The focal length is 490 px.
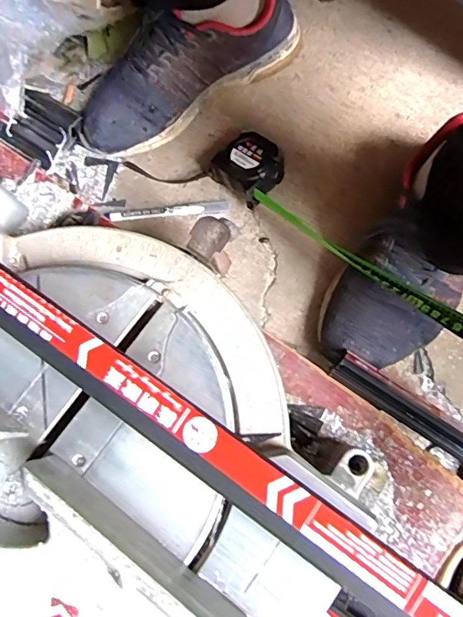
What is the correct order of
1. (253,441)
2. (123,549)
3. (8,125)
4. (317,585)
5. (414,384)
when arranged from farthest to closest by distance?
(8,125) > (414,384) > (253,441) > (317,585) > (123,549)

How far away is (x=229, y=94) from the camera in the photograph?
0.586m

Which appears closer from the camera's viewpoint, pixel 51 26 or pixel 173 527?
pixel 173 527

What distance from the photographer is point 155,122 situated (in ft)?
1.776

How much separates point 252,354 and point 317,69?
0.390 m

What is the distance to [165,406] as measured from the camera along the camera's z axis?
13.10 inches

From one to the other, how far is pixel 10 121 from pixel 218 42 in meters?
0.241

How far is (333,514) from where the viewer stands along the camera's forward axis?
0.307 meters

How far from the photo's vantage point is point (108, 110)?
1.754ft

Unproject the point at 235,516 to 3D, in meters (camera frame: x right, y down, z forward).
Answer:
(0.003, 0.155, 0.362)

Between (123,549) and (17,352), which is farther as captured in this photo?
(17,352)

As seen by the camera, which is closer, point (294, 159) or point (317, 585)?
point (317, 585)

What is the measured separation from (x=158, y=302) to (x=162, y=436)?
109mm

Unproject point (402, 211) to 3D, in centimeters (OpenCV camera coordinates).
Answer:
(15.3, -8.7, 43.6)

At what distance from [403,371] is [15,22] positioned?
1.738 ft

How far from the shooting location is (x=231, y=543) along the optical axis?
0.358m

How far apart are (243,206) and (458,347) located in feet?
0.883

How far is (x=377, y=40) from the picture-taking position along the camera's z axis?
0.597 meters

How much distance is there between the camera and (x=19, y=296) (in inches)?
14.13

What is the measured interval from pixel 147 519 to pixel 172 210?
0.319 meters

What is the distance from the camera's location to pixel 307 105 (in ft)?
1.896

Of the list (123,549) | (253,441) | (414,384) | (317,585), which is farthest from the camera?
(414,384)

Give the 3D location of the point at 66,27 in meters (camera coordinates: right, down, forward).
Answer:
(-0.175, -0.298, 0.516)
